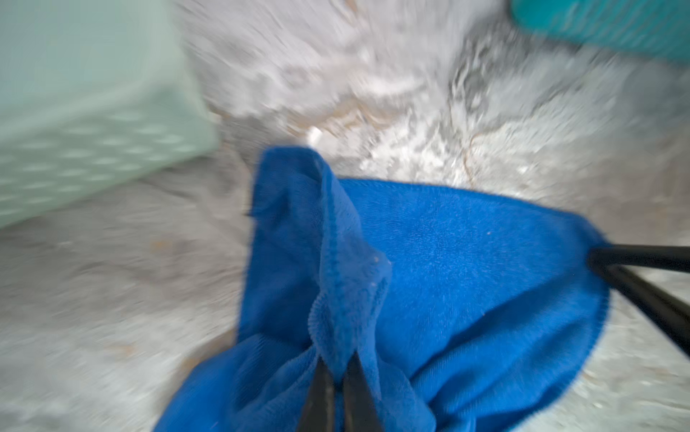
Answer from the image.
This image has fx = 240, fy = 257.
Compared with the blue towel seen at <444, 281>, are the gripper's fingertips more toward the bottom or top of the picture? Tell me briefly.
The gripper's fingertips are closer to the bottom edge than the blue towel seen at <444, 281>.
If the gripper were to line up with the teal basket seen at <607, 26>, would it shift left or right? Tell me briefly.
Right.
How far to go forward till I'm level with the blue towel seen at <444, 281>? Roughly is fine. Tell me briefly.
The blue towel seen at <444, 281>: 7 centimetres.
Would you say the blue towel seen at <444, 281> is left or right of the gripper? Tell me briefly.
Hmm, right.
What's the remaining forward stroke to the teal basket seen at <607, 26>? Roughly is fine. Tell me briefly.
Close to 14 centimetres.
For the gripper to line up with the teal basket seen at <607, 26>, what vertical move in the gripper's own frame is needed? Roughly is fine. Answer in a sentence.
The teal basket seen at <607, 26> is 13 centimetres up.
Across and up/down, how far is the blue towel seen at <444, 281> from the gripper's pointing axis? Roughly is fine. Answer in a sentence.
The sideways and vertical offset from the gripper's axis to the blue towel seen at <444, 281> is 8 centimetres right and 2 centimetres down.
